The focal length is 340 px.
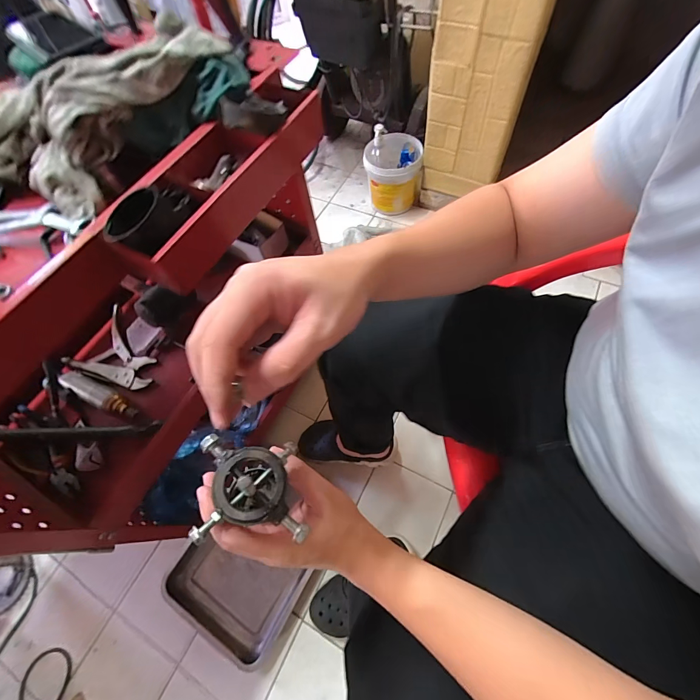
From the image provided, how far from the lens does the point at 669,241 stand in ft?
0.69

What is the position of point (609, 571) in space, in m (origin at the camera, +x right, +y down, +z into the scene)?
(0.223, 0.190, 0.290)

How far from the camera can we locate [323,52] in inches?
38.12

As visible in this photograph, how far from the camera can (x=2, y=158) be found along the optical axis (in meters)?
0.40

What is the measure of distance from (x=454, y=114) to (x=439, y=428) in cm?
91.0

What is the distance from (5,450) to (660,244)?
0.89m

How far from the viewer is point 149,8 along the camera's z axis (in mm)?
1389

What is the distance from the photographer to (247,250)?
2.194ft

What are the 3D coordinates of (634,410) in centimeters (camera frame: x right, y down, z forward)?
(19.6, 4.2, 23.3)

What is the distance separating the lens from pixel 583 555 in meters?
0.31

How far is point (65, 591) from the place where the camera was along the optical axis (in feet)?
2.56

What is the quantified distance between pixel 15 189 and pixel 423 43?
1088 millimetres

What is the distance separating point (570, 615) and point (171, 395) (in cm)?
64.7

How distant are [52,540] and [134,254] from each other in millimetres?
381

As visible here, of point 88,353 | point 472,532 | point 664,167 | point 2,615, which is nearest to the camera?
point 664,167

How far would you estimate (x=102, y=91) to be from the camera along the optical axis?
1.182 ft

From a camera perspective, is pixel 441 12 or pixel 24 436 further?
pixel 441 12

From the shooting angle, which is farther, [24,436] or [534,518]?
[24,436]

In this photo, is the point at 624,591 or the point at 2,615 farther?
the point at 2,615

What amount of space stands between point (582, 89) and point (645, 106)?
5.235ft

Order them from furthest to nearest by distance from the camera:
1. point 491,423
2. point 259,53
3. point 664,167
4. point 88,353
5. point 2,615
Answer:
point 2,615 > point 88,353 > point 259,53 > point 491,423 > point 664,167

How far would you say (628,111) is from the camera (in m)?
0.23

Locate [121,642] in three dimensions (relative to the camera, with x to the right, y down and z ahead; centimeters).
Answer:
(-49.5, 63.3, 73.1)
